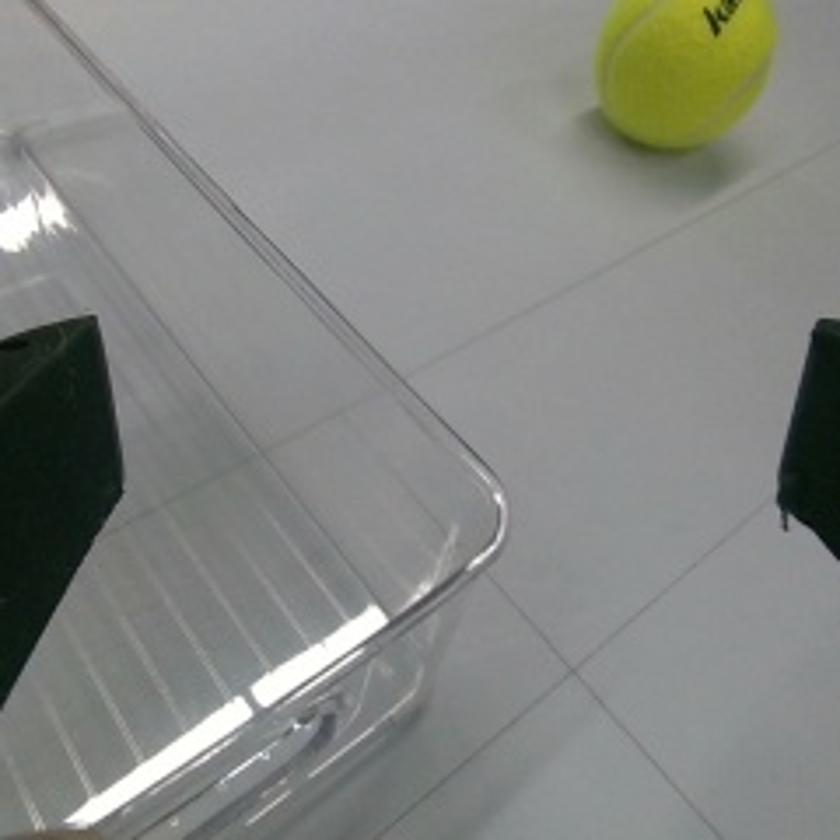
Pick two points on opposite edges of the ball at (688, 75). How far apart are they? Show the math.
True size ≈ 6.1 cm
Opposite edges: (596, 75), (768, 75)
Size in pixels = 768 - 596 = 172 px
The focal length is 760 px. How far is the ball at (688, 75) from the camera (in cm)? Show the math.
Depth = focal length · true size / size in pixels = 760 · 6.1 / 172 = 27.0 cm
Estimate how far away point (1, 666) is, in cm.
7.3
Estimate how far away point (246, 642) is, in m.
0.17
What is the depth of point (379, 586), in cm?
18.2
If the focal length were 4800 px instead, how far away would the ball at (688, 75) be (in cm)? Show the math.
Depth = focal length · true size / size in pixels = 4800 · 6.1 / 172 = 170.2 cm
